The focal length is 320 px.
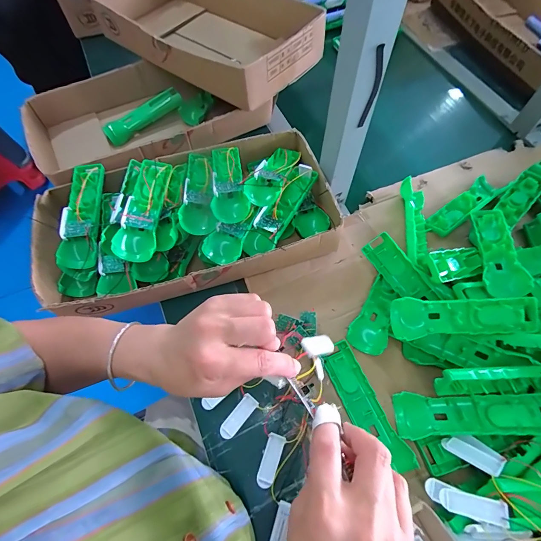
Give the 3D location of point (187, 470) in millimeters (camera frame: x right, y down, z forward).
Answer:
(-71, 172, 275)

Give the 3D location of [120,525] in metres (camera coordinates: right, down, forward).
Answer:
(-0.094, 0.160, 0.201)

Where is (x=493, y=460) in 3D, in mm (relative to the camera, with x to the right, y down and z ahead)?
(237, 202, 340)

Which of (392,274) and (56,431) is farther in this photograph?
(392,274)

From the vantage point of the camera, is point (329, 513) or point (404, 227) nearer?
point (329, 513)

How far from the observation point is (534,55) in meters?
0.654

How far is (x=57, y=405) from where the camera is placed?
0.800 feet

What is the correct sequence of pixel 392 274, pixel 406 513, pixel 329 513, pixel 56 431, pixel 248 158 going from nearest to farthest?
pixel 329 513 → pixel 406 513 → pixel 56 431 → pixel 392 274 → pixel 248 158

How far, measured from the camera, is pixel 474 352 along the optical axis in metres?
0.401

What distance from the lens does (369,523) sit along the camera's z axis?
17.9 cm

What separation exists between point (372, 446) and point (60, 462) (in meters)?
0.202

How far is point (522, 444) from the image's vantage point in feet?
1.170

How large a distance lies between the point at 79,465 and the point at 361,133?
44.5 centimetres

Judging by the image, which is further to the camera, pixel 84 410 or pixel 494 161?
pixel 494 161

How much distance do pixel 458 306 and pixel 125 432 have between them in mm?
379

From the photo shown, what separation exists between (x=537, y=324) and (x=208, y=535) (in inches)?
16.24

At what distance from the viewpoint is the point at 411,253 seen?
475 millimetres

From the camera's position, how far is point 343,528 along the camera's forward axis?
0.582ft

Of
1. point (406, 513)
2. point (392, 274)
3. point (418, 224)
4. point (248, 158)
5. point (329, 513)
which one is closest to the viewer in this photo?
point (329, 513)

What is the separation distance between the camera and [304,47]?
1.865 ft

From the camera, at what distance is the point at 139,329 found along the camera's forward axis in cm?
28.3

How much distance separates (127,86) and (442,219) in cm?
66.6

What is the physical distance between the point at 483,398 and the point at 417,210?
29.4 cm
